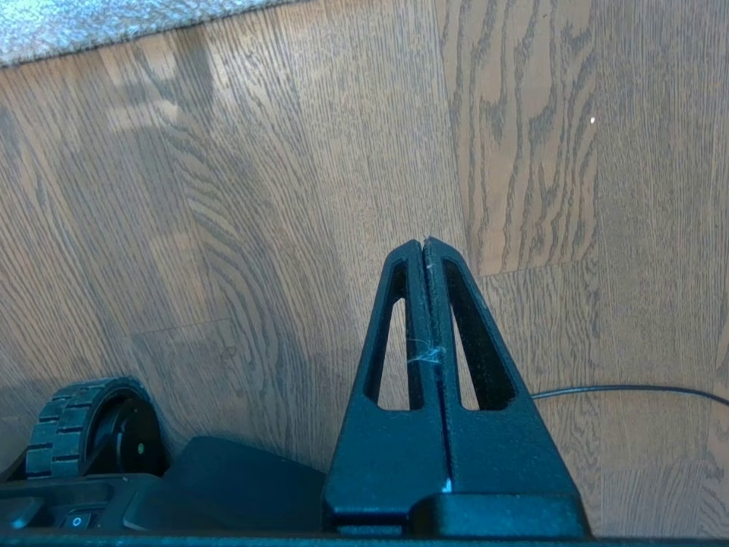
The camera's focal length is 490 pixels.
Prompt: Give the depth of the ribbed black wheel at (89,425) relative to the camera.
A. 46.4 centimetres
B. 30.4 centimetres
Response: A

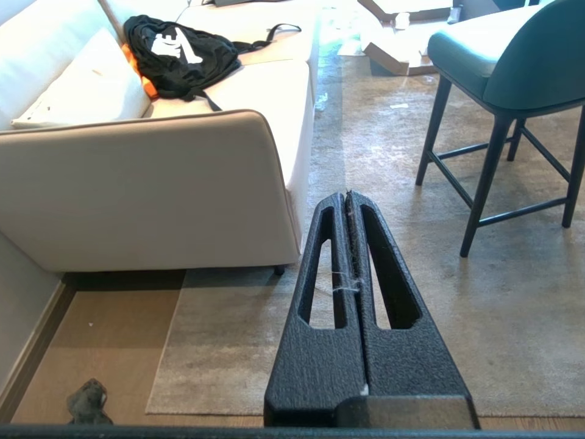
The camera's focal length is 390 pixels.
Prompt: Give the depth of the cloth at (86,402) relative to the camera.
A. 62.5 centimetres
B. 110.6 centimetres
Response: B

